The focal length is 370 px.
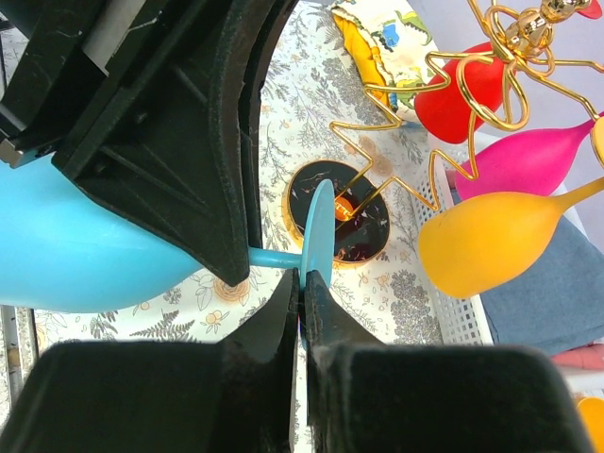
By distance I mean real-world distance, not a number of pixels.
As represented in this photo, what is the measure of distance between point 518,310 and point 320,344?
473 mm

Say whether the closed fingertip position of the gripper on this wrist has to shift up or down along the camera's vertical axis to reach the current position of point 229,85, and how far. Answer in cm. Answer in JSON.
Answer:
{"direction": "up", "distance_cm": 6.2}

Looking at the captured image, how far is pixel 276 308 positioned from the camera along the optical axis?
0.331 ft

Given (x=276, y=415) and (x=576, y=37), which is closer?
(x=276, y=415)

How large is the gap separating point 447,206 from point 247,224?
349mm

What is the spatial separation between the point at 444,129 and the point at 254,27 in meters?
0.360

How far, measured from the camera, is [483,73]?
38.4 cm

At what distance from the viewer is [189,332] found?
372mm

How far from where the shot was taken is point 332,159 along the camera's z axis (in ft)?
1.802

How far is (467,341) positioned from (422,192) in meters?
0.213

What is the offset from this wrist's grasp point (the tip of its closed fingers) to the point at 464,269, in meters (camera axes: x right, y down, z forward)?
(0.136, 0.014, 0.162)

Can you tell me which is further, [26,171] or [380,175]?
[380,175]

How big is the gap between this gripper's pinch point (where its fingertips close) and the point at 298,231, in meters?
0.303

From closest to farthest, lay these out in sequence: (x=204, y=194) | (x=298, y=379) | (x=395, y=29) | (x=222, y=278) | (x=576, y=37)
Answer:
(x=298, y=379) → (x=204, y=194) → (x=222, y=278) → (x=576, y=37) → (x=395, y=29)

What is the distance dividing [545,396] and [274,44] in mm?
139

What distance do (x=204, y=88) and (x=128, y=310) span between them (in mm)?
306

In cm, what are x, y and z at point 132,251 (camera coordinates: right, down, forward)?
(-7.3, 0.9, 15.5)

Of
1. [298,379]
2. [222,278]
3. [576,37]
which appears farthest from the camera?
[576,37]

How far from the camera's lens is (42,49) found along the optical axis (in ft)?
0.326

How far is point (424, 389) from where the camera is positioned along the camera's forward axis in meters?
0.032

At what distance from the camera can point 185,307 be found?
0.380 m

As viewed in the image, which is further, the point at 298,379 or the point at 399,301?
the point at 399,301

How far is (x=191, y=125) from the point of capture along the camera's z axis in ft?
0.419

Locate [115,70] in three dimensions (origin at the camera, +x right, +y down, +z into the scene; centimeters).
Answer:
(-5.4, -4.5, 10.3)

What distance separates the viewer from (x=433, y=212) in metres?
0.498

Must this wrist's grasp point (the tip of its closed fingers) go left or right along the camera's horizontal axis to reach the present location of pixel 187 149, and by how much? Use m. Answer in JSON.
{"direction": "left", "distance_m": 0.042}

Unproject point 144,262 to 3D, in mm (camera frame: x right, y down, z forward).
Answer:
(-69, 14, 159)
